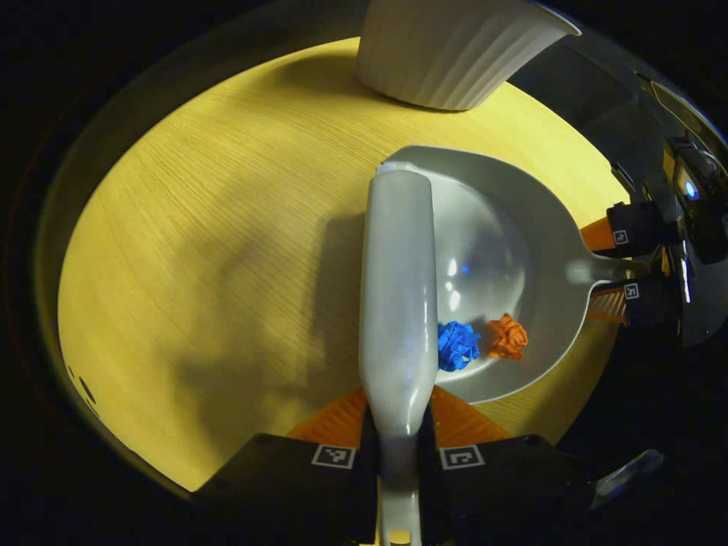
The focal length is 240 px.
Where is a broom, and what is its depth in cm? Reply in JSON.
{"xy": [399, 288], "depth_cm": 11.2}
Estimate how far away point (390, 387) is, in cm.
9.8
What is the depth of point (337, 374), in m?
0.167
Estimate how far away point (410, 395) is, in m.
0.097
